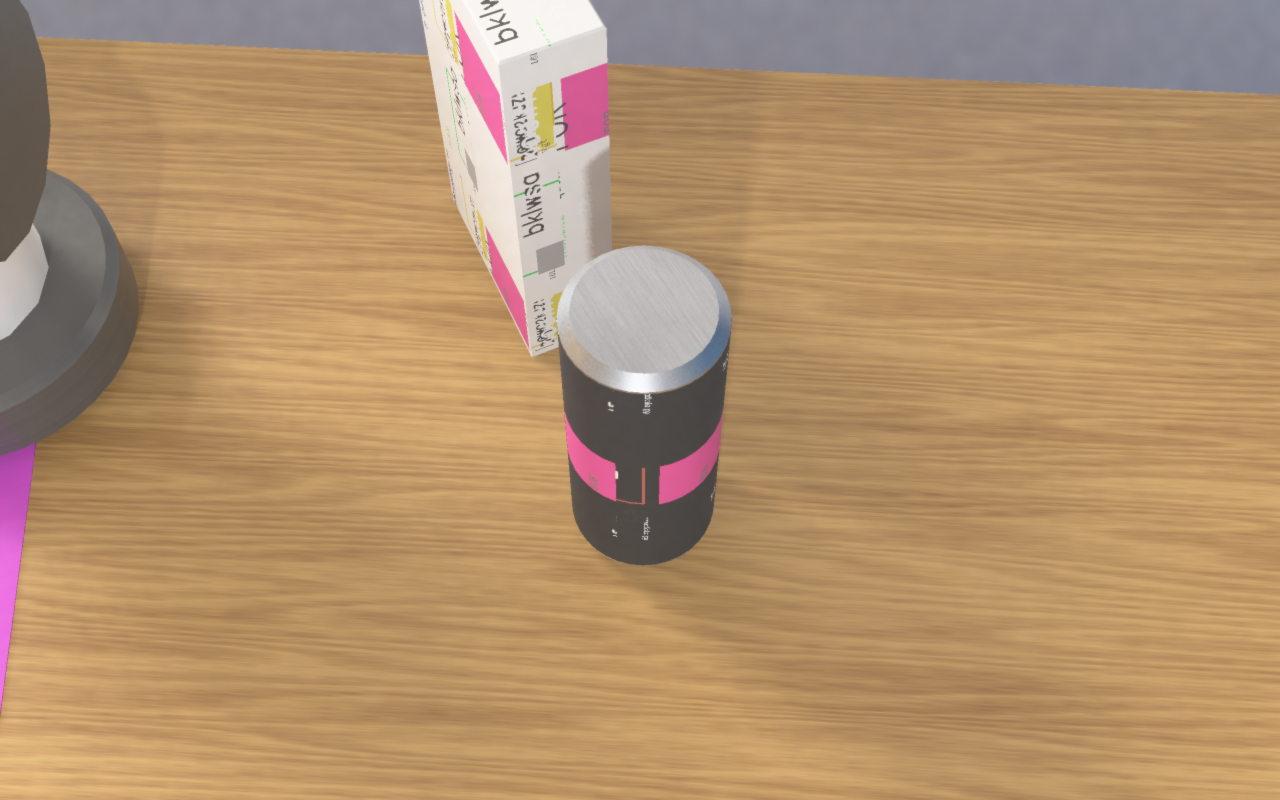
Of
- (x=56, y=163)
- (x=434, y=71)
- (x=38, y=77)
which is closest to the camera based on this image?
(x=38, y=77)

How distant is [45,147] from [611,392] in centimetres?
23.7

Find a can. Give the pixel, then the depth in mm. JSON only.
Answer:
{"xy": [643, 400], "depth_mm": 452}

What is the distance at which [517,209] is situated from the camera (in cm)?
52.3

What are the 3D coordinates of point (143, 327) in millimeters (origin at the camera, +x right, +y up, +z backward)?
(-200, 29, -614)

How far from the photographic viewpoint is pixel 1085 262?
63.0 centimetres

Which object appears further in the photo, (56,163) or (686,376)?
(56,163)

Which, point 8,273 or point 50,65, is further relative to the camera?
point 50,65

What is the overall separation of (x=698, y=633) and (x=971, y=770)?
4.15 inches

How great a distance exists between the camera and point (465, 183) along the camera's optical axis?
599 mm

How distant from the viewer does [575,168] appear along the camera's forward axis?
0.518 m

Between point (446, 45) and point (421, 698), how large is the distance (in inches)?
8.98

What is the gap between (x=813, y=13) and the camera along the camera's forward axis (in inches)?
34.68

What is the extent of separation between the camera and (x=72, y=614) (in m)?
0.552

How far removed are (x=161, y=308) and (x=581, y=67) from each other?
9.25 inches

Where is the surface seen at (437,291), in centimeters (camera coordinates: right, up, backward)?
(-8.3, 4.4, -62.3)

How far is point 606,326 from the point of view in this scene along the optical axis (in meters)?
0.455

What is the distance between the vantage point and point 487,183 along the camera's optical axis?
1.816 feet
